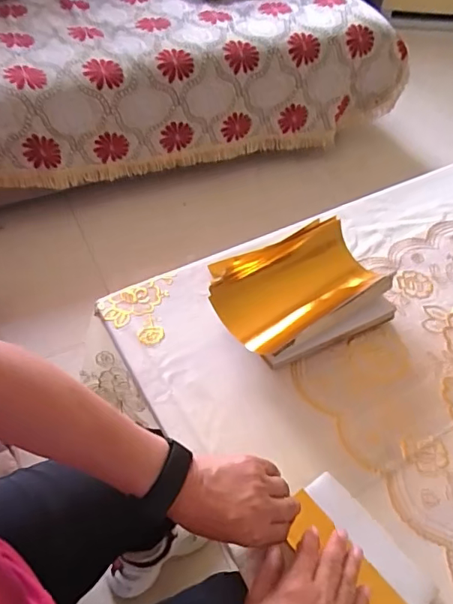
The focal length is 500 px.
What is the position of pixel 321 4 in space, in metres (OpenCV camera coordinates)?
(0.260, -0.850, 1.483)

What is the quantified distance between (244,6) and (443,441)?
54.50 inches

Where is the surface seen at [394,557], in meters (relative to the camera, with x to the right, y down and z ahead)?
(0.152, 0.237, 0.473)

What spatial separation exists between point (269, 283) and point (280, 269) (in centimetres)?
2.6

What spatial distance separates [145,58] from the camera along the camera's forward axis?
1278 mm

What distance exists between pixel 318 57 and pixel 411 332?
1081 mm

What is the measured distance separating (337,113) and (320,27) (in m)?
0.279

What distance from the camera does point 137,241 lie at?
144.5 centimetres

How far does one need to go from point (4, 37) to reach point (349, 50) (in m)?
0.961

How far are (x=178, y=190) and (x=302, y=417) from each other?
1.082m

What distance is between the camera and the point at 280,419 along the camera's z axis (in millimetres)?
564

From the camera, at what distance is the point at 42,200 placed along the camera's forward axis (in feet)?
4.582

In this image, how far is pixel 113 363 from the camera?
69.3 centimetres

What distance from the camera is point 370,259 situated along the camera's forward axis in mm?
721

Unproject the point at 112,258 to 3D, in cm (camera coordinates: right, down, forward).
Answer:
(-33.7, -12.2, 141.3)

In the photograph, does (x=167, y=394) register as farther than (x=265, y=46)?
No

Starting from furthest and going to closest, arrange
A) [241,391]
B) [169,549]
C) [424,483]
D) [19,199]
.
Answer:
[19,199] > [169,549] > [241,391] > [424,483]

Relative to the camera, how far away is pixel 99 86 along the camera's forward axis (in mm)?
1260

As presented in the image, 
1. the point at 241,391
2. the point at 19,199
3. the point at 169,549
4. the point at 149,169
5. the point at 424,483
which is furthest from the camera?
the point at 149,169

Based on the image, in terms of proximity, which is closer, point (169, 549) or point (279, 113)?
point (169, 549)

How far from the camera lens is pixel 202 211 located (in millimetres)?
1530

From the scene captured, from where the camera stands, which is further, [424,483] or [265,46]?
[265,46]

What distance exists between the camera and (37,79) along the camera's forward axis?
1212 mm
